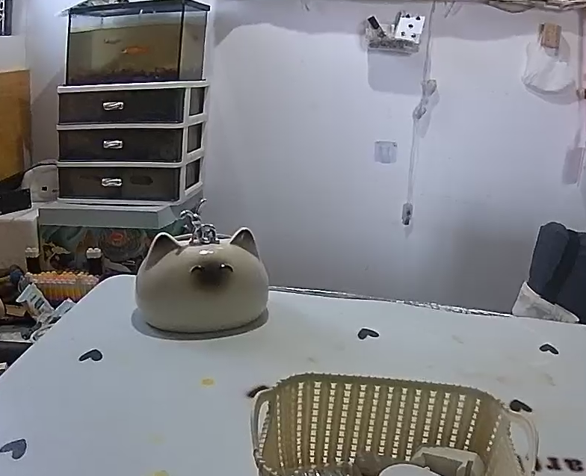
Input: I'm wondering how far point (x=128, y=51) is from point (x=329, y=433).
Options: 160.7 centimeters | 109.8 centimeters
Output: 109.8 centimeters
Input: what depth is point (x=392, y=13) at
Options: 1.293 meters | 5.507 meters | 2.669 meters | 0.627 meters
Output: 1.293 meters
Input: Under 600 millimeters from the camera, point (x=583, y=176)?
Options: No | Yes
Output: No
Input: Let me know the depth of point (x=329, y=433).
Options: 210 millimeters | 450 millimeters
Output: 450 millimeters
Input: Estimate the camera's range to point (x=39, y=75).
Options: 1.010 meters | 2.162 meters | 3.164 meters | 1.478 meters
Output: 1.478 meters
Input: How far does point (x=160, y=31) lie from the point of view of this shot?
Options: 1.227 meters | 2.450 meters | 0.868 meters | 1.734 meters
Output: 1.227 meters
